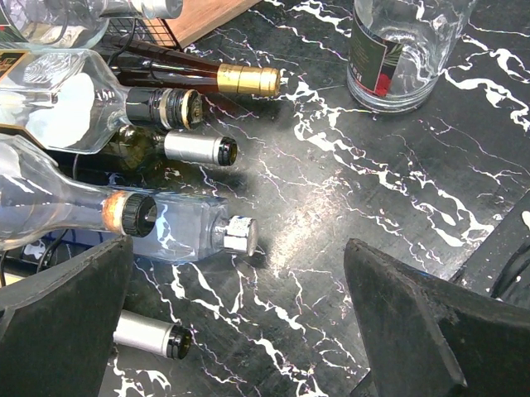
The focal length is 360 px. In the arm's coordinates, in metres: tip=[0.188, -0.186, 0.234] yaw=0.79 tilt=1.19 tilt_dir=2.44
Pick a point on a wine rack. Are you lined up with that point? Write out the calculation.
Wine rack: at (147, 31)
Spot straight below the gripper: (285, 285)
Gap right in the image ≈ -0.169 m
Gap up in the image ≈ 0.331 m
Image right, in the arm's axes = (cos(yaw), sin(yaw)) = (cos(0.79), sin(0.79)) = (0.704, 0.710)
Image up, in the arm's axes = (-sin(yaw), cos(yaw)) = (-0.710, 0.704)
Move = gap right × image right + gap up × image up = -0.169 × (0.704, 0.710) + 0.331 × (-0.710, 0.704) = (-0.354, 0.113) m
New position = tip + move = (0.188, -0.186) + (-0.354, 0.113) = (-0.166, -0.073) m
Distance to move = √((-0.354)² + 0.113²) = 0.372 m
Lined up (within 0.02 m)? 0.372 ≥ 0.02, so no
